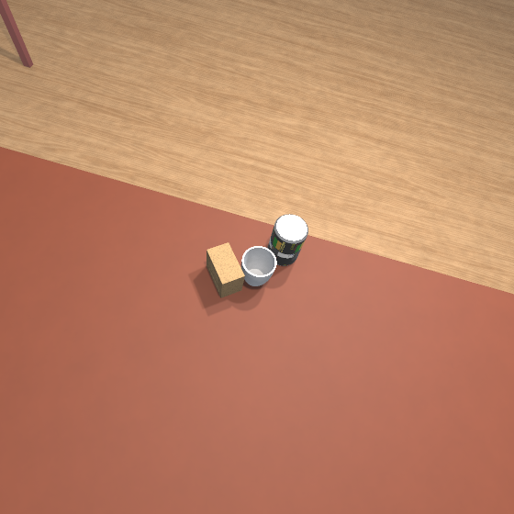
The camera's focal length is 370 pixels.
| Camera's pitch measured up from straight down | 30 degrees |
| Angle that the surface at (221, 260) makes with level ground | 0 degrees |
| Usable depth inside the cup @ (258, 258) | 0.07 m |
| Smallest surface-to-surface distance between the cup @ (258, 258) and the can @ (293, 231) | 0.02 m |
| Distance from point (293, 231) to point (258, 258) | 0.10 m |
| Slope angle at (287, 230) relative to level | 0 degrees |
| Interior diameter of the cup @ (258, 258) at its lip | 0.07 m |
